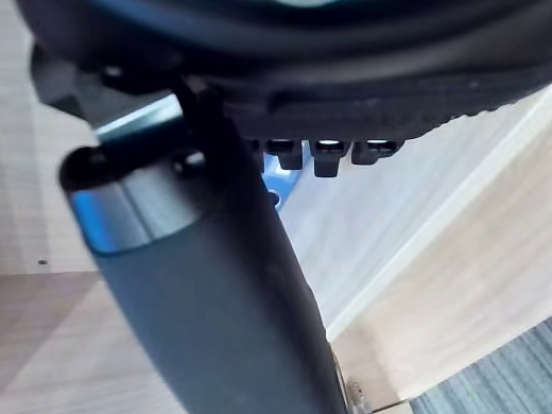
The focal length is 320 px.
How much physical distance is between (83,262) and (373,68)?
58.5cm

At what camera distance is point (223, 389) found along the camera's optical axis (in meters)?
0.063

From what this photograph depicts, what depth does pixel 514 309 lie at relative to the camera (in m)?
0.490

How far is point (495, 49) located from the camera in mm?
47

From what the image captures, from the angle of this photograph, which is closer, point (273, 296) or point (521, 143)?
point (273, 296)

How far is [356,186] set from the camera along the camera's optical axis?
0.690 feet

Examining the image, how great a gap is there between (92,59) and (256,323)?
0.165ft

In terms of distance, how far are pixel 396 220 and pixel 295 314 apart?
13.5 centimetres

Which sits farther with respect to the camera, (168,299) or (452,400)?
(452,400)

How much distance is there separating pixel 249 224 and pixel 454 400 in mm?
784

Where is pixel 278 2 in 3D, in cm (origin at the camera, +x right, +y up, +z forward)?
(0.0, 2.7, 4.2)

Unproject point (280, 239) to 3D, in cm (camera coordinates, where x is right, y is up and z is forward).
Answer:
(0.1, -0.6, 6.5)

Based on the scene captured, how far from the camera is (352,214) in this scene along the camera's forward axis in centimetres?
21.4

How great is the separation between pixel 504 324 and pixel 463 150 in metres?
0.504

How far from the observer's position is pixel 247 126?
0.069 metres

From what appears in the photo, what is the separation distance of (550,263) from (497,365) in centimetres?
23.3

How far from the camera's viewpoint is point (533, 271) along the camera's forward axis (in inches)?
18.28

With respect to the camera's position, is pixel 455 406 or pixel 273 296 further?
pixel 455 406

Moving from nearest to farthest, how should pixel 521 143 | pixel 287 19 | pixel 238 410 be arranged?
pixel 287 19 → pixel 238 410 → pixel 521 143

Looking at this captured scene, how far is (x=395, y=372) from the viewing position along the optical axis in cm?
69.1

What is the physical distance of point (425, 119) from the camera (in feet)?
0.208

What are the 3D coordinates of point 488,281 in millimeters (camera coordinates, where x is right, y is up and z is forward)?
(355, -125, 519)

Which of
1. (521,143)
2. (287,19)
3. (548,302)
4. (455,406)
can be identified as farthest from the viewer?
(455,406)
